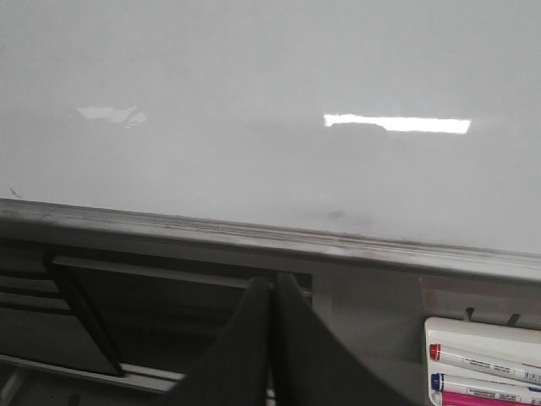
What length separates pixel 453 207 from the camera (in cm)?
29.7

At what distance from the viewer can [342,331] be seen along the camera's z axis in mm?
459

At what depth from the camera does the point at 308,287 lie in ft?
1.364

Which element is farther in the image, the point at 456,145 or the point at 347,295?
the point at 347,295

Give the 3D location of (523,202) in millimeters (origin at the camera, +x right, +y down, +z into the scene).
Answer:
(172, 6, 287)

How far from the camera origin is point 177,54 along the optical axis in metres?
0.319

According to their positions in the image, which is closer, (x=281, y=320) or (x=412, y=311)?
(x=281, y=320)

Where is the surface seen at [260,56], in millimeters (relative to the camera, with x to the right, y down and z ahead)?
(-10, -101, 305)

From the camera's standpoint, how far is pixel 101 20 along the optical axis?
1.073ft

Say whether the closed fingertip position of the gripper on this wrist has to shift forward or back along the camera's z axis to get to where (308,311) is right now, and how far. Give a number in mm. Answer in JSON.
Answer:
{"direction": "back", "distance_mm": 27}

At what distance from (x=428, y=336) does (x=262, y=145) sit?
0.833ft

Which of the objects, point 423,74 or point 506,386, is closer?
point 423,74

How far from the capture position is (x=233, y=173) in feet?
1.067

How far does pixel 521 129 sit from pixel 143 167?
0.280 metres

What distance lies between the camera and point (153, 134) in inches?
13.15

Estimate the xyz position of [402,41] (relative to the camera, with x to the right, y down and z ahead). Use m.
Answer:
(0.088, -0.104, 0.283)

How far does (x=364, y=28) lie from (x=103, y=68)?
0.204m

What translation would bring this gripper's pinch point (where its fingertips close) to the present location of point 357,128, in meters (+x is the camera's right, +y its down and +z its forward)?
(0.060, -0.080, 0.183)

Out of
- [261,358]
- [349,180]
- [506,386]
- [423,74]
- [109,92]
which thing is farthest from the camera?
[506,386]

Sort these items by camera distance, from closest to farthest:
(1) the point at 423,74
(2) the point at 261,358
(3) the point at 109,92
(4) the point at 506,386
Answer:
1. (2) the point at 261,358
2. (1) the point at 423,74
3. (3) the point at 109,92
4. (4) the point at 506,386

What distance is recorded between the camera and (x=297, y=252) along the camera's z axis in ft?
1.059

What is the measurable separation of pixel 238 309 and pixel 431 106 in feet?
0.794

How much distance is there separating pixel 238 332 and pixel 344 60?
250 millimetres

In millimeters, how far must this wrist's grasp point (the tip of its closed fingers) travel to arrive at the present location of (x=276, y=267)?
272

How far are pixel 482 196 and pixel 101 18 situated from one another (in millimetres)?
315

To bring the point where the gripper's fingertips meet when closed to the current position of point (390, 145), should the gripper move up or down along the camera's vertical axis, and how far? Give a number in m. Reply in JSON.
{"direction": "up", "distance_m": 0.066}

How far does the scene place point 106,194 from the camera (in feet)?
1.152
